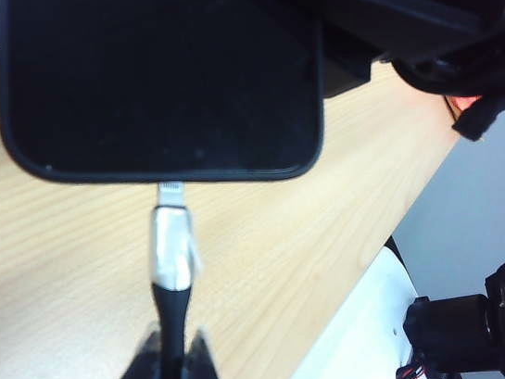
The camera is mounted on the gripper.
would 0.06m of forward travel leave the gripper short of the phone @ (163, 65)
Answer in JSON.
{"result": false}
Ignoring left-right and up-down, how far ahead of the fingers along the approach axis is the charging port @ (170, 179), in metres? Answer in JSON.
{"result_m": 0.014}
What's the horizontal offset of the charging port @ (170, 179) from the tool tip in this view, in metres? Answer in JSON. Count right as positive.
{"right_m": -0.001}
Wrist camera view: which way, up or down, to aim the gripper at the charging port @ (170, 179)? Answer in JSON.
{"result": "up"}
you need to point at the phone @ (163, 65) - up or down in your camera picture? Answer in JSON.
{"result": "up"}
